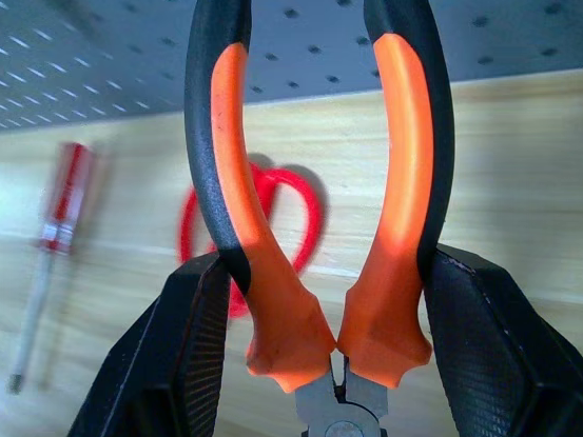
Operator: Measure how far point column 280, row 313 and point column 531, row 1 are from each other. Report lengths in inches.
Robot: 6.1
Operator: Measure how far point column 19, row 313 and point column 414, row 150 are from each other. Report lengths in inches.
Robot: 13.0
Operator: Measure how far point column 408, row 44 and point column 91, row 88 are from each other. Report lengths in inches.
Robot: 10.7
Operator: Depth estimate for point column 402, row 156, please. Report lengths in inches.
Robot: 3.5
